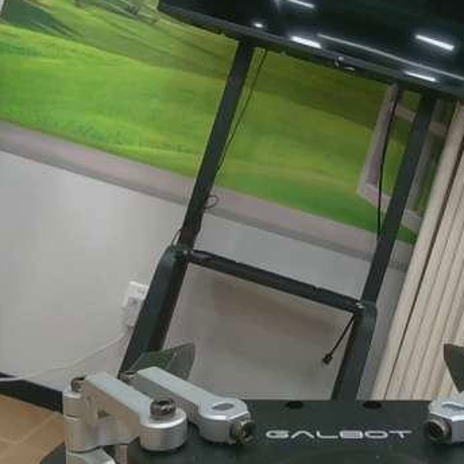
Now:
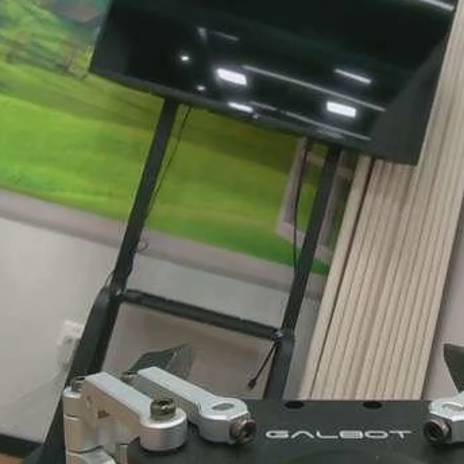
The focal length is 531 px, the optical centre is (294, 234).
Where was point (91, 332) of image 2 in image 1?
[155, 294]
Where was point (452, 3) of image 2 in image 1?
out of view
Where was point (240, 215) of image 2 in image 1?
[318, 173]
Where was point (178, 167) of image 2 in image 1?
[252, 120]
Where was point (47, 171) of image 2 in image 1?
[115, 123]
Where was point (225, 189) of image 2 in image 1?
[303, 144]
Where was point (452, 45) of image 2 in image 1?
out of view
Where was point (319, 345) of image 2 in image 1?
[403, 321]
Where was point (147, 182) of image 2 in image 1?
[218, 134]
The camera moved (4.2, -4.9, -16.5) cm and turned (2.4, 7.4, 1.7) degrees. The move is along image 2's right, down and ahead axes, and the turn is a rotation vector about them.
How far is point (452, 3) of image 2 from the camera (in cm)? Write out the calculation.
In image 1: out of view, so can't triangulate
Depth ≈ 155.9 cm
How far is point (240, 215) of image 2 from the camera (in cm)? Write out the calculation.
In image 1: (318, 173)
Lens distortion: small
Without the rotation = (318, 173) rotated by (-2.4, -7.4, -1.7) degrees = (248, 196)
Parallax in y = 196 - 215 = -19 px
Pixels from centre = 196 - 234 = -38 px
Depth = (focal length * move down - pixels from centre * move ahead) / parallax = (531 * (-4.9) - (-38) * (-16.5)) / (-19) = (-2601.9 - 627) / (-19) = -3228.9 / (-19) = 169.9 cm
